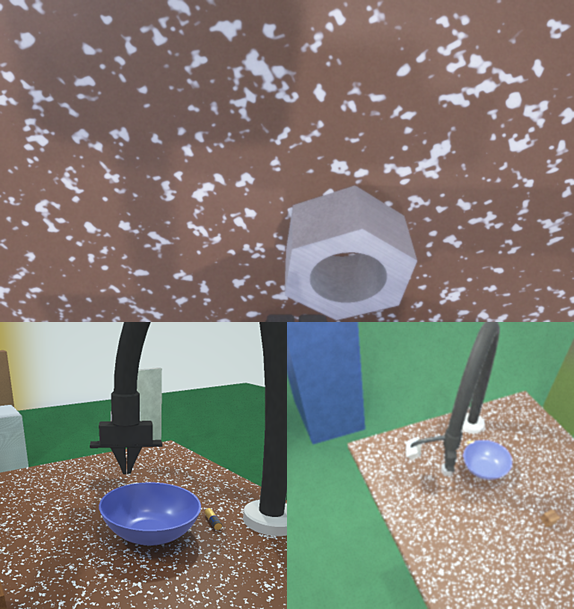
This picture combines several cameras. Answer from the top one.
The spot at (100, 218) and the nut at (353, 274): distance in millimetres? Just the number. 92
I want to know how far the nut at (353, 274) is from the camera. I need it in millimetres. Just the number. 153
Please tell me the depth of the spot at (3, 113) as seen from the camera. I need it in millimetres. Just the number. 128
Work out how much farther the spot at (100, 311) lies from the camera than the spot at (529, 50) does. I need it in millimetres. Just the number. 71
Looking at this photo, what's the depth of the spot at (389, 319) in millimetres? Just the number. 182
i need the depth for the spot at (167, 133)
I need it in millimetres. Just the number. 131
